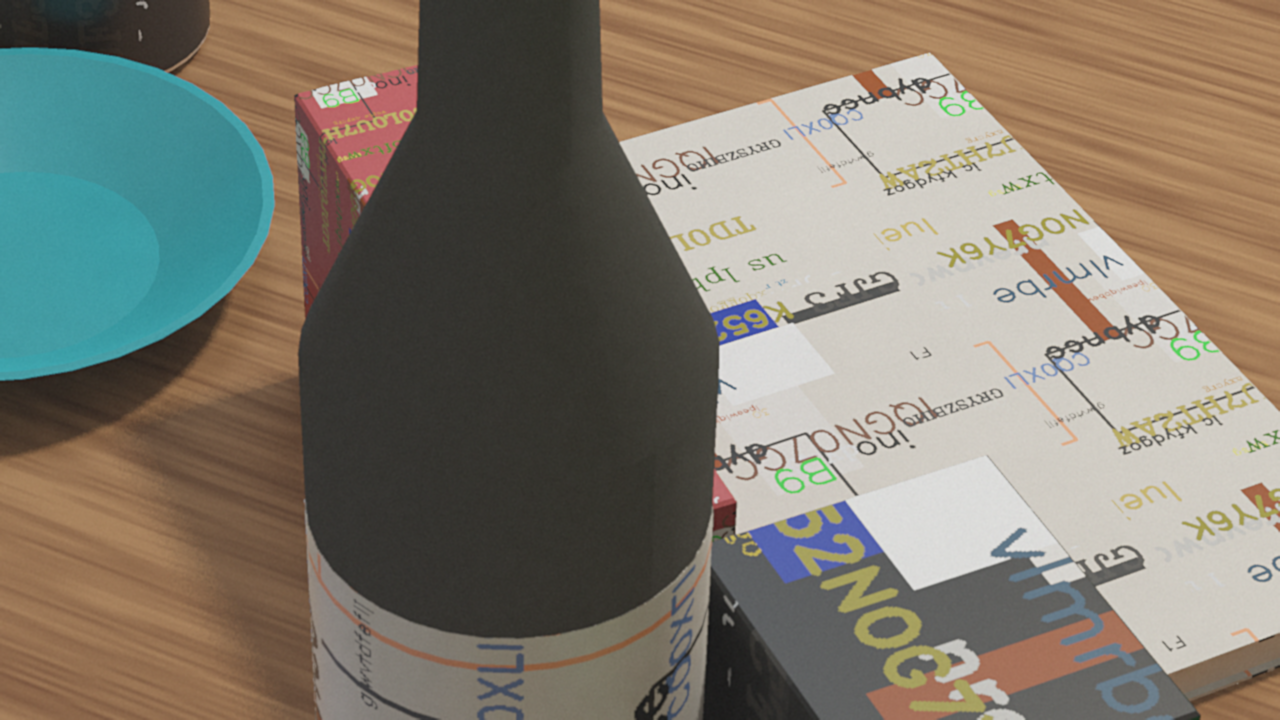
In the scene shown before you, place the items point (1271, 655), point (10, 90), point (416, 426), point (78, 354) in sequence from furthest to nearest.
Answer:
1. point (10, 90)
2. point (78, 354)
3. point (1271, 655)
4. point (416, 426)

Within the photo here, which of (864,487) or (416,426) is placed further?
(864,487)

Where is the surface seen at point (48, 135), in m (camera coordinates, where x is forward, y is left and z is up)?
(0.973, 0.163, 0.062)

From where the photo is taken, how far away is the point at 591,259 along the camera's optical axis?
0.60 meters

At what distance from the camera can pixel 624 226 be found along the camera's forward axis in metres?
0.60

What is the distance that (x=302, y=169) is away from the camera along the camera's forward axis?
0.87 meters

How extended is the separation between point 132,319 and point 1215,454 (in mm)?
280

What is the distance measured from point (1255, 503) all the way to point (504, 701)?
287 millimetres

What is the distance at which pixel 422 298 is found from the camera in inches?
23.59

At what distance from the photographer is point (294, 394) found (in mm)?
907

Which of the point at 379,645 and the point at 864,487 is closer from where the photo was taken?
the point at 379,645

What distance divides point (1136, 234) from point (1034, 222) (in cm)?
3.5

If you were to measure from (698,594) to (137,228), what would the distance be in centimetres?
33.9

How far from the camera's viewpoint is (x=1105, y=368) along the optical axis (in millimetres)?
902

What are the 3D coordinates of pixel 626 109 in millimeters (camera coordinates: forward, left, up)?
(1004, 4, 71)

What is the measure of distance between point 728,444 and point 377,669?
0.803 feet

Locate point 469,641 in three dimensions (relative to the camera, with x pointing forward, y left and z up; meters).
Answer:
(0.630, 0.030, -0.050)

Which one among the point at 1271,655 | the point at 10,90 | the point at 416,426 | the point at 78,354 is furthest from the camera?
the point at 10,90

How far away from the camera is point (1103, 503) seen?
863 mm

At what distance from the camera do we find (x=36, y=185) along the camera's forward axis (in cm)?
96.4

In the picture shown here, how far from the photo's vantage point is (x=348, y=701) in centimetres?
65.9
